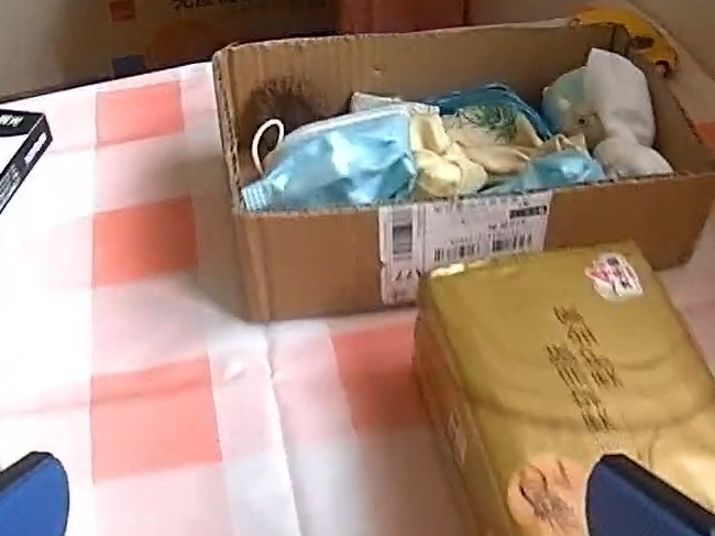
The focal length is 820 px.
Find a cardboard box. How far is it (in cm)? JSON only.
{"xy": [327, 260], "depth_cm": 34.8}
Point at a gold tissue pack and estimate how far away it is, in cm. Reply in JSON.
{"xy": [565, 360], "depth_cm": 28.1}
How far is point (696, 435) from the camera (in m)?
0.257
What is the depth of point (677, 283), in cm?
38.6
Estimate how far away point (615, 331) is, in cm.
29.0
